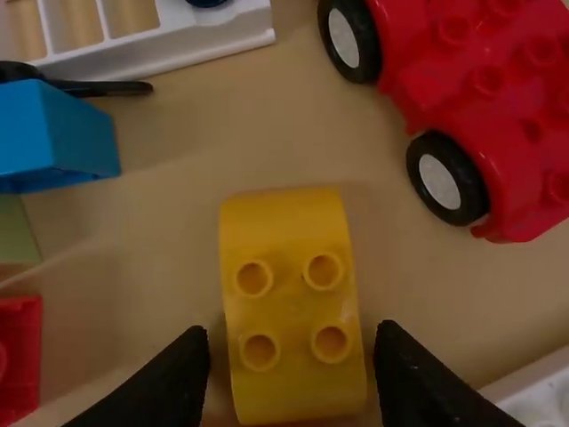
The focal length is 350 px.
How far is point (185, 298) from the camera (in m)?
0.103
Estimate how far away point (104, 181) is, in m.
0.107
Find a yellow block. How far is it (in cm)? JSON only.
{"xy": [293, 311], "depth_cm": 8.0}
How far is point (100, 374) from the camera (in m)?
0.100
